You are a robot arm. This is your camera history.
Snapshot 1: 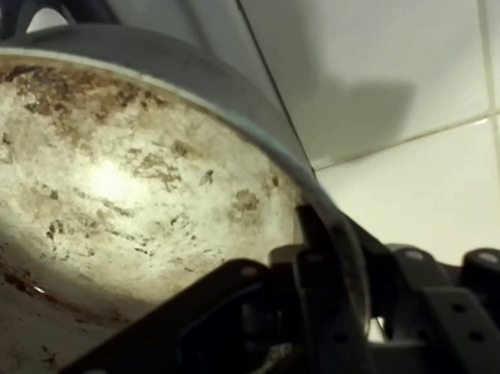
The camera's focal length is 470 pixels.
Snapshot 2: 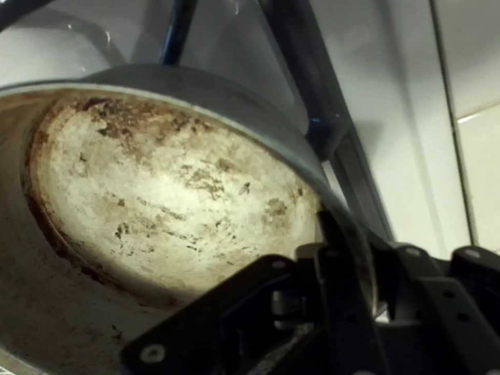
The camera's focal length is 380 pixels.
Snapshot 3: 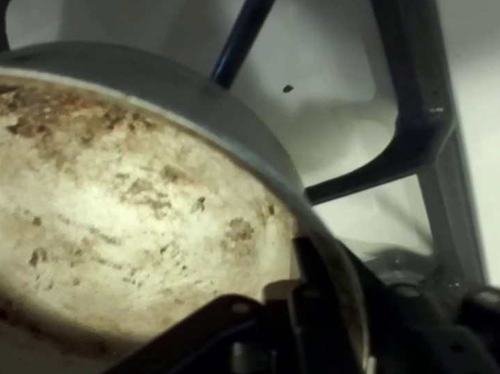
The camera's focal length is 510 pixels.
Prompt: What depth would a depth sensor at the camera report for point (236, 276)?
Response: 18.7 centimeters

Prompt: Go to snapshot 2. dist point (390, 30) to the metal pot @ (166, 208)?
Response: 12.8 centimeters

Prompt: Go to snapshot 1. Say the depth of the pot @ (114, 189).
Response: 17.1 centimeters

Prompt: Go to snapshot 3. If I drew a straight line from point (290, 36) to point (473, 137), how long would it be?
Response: 8.0 centimeters

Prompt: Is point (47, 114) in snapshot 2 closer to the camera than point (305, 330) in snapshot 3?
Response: No

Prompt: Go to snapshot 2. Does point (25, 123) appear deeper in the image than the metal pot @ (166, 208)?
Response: No

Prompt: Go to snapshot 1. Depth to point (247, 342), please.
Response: 12.4 centimeters

